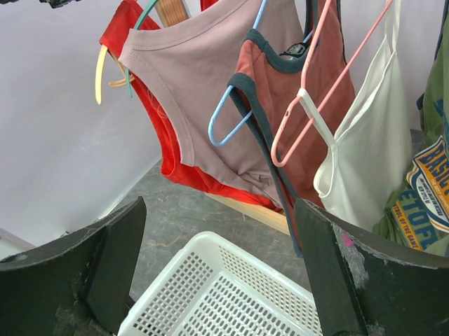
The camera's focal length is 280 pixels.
Checking: how far is the red garment at pixel <181, 174> from my camera right now (cm)?
Answer: 53.9 centimeters
Could you work out how far sideways the hand has to go to line up with the red garment at pixel <181, 174> (cm)?
Answer: left 7.9 centimeters
